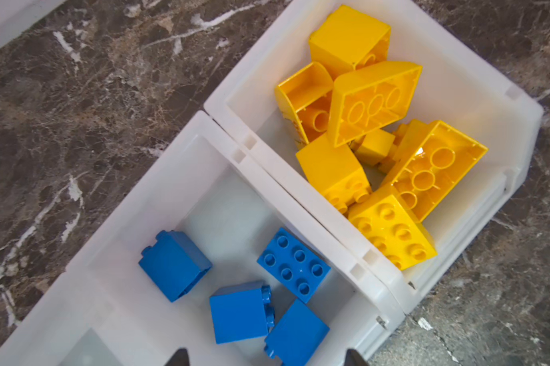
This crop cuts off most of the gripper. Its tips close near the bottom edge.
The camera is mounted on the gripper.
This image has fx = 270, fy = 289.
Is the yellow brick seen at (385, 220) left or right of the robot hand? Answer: Right for the yellow brick seen at (385, 220).
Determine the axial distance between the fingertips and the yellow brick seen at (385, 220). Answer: That'd be 8.1 centimeters.
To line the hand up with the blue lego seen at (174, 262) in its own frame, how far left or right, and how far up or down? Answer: Shift 6.7 centimeters left and 3.2 centimeters down.
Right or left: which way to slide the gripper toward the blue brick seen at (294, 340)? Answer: Right, I think.
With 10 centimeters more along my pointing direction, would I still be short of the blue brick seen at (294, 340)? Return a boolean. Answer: False
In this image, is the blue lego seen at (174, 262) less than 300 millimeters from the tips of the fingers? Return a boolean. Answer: True
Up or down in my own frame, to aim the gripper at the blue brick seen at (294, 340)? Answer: You'd move down.
